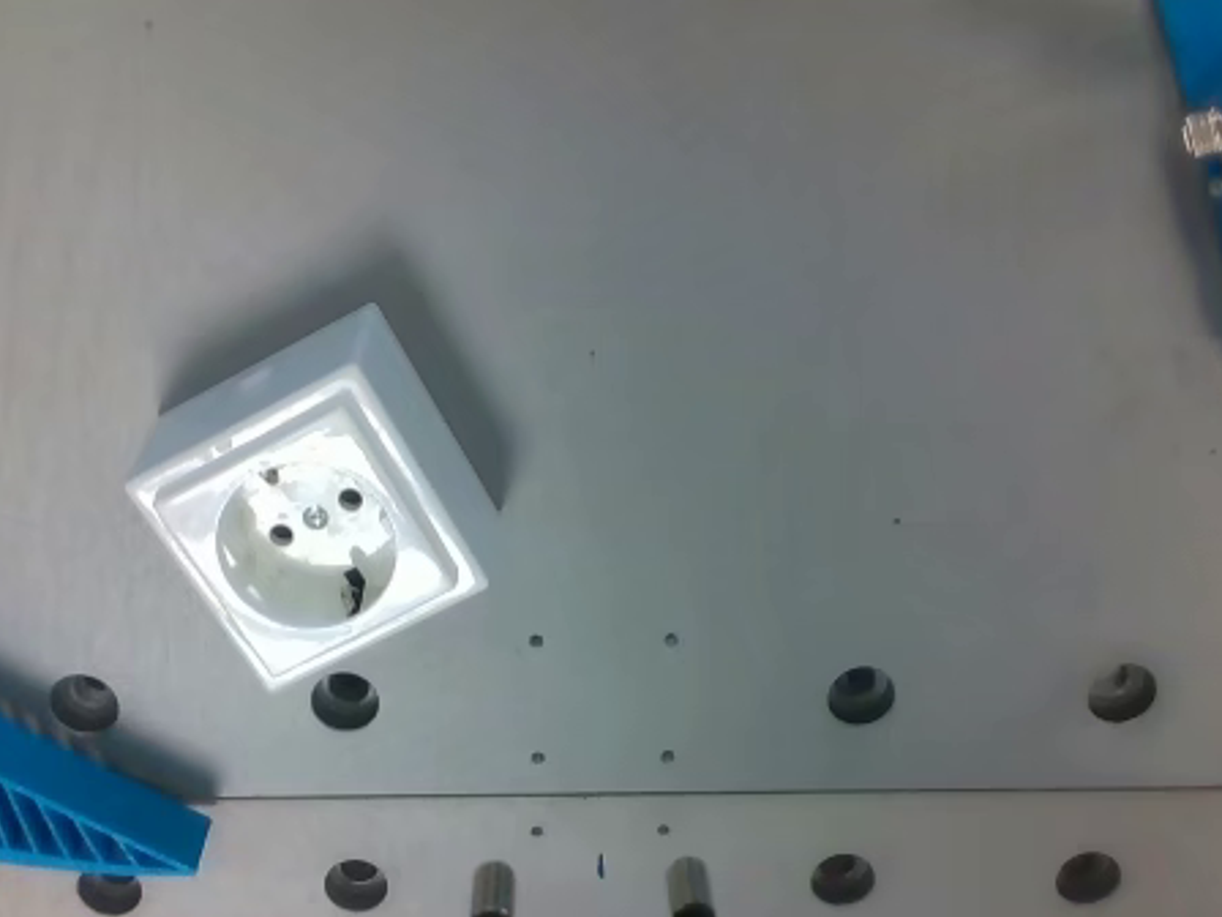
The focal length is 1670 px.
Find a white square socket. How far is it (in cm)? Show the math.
Pixel: (315, 492)
Edge pixels: (243, 371), (384, 636)
Apparent span = sqrt((384 - 243)^2 + (636 - 371)^2) = 300 px
Real span: about 7.2 cm
Depth = focal length * real span / apparent span = 1670 * 7.2 / 300 = 40.1 cm
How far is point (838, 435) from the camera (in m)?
0.416
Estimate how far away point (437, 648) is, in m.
0.443
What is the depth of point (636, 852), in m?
0.475
